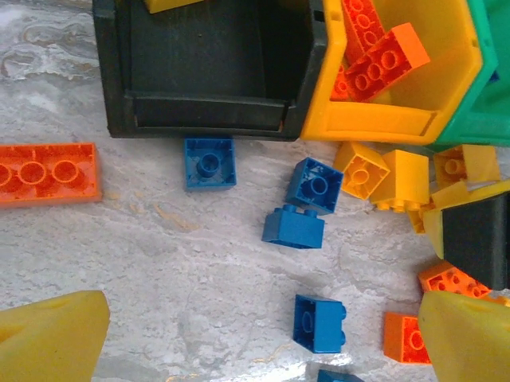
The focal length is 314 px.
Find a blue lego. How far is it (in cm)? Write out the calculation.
Pixel: (319, 322)
Edges: (318, 353), (321, 298)
Size in pixels = sqrt((321 - 318)^2 + (353 - 298)^2) = 55 px
Real size: about 3.3 cm
Distance = focal length * real size / size in pixels = 314 * 3.3 / 55 = 18.8 cm
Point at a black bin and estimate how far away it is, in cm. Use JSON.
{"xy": [207, 72], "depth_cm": 23.2}
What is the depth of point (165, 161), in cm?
21.4
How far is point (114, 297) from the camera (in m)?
0.189
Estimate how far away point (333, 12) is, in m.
0.179
